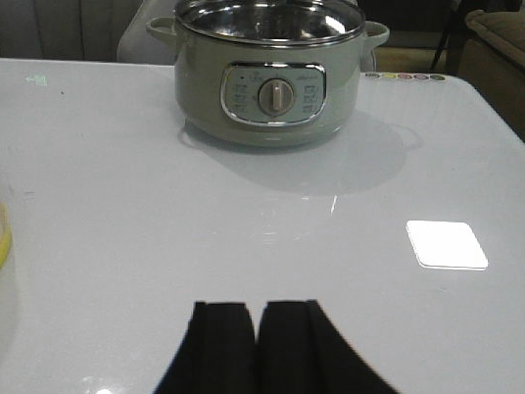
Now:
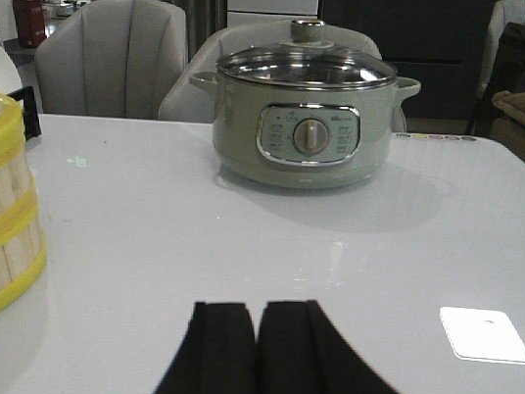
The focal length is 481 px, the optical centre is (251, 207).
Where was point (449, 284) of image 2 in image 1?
[408, 250]
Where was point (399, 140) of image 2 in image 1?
[367, 82]
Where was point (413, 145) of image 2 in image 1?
[381, 87]
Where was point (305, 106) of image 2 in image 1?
[270, 65]
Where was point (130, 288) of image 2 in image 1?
[99, 269]
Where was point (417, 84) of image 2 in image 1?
[386, 31]
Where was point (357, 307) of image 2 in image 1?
[321, 279]
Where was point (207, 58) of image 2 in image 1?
out of view
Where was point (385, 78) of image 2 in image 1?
[353, 30]
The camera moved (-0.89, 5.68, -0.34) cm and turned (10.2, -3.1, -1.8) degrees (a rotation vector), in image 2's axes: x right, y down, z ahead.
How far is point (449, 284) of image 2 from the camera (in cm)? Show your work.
Match in image 1: (408, 250)
Lens distortion: small
Corrected for the turn = (408, 250) rotated by (-10.2, 3.1, 1.8) degrees = (440, 346)
Disparity in y = 346 - 284 = 62 px
Pixels from centre = 346 - 207 = 139 px
Depth = (focal length × move down - pixels from centre × move ahead) / disparity = (481 × 5.68 - 139 × (-0.34)) / 62 = (2732.08 - (-47.26)) / 62 = 2779.34 / 62 = 44.8 cm
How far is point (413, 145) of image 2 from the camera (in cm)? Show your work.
Match in image 1: (381, 87)
Lens distortion: small
Corrected for the turn = (381, 87) rotated by (-10.2, 3.1, 1.8) degrees = (408, 178)
Disparity in y = 178 - 145 = 33 px
Pixels from centre = 178 - 207 = -29 px
Depth = (focal length × move down - pixels from centre × move ahead) / disparity = (481 × 5.68 - (-29) × (-0.34)) / 33 = (2732.08 - 9.86) / 33 = 2722.22 / 33 = 82.5 cm
